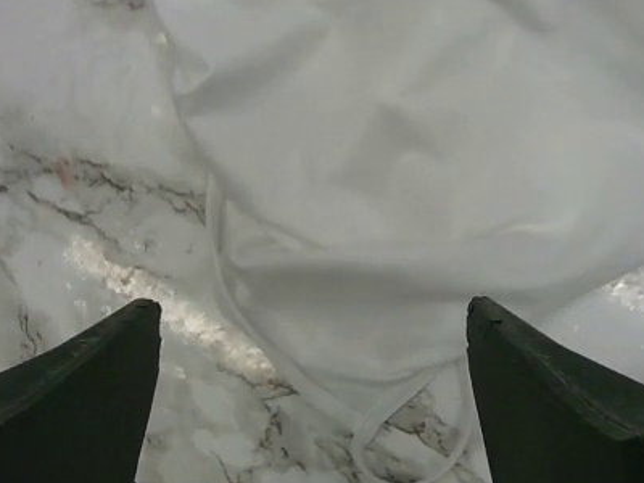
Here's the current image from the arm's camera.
The straight-line distance between the gripper tips and the white garment at column 480, row 68 is 142 millimeters.
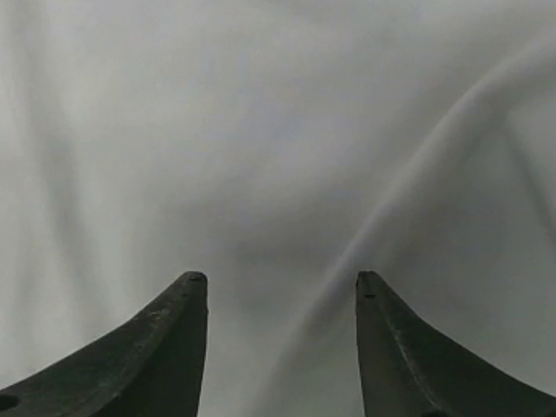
The straight-line distance between the gripper tips and the white garment at column 485, row 64 is 70 millimeters.
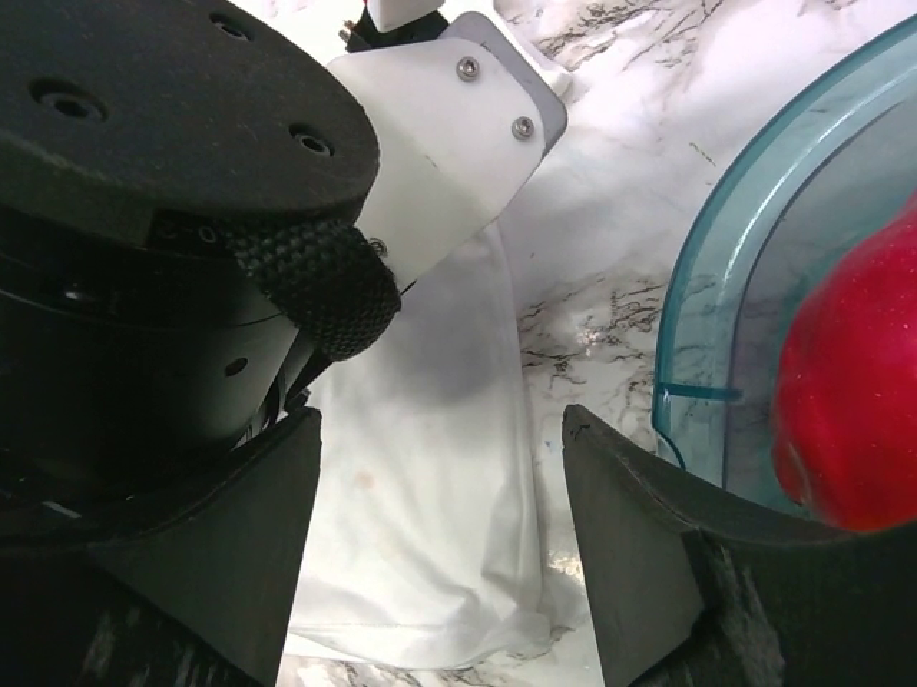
The straight-line distance between the gripper tips and the white garment at column 421, row 573 is 143 millimeters.
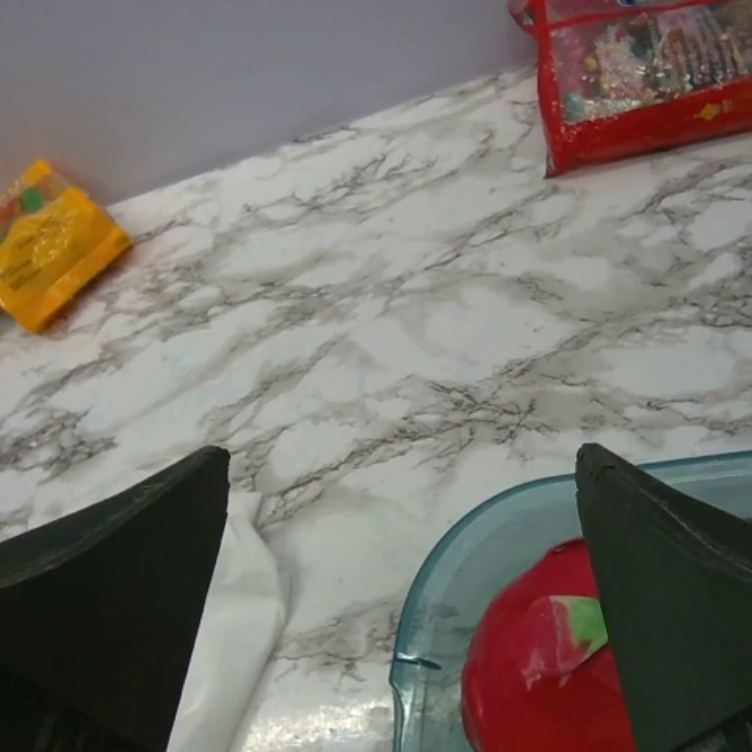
The straight-line distance between the gripper tips and the white garment at column 243, row 618 is 277 millimeters.
